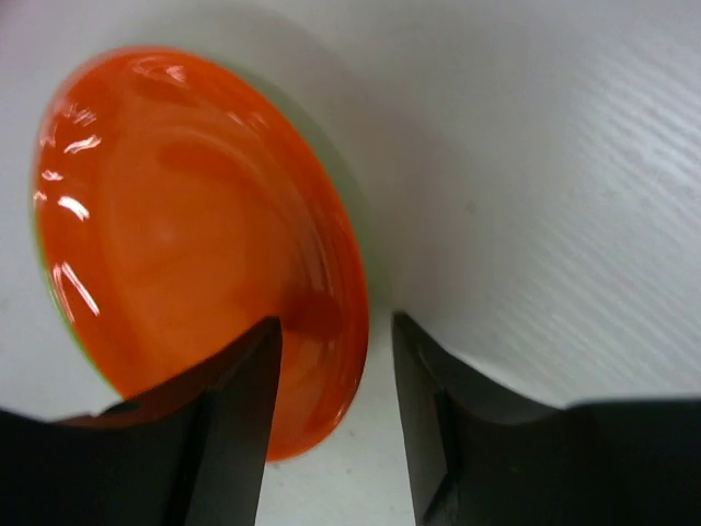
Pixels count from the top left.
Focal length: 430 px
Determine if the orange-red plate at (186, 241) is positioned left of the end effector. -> yes
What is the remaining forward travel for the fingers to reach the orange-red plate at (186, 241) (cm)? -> That'd be 3.4 centimeters.
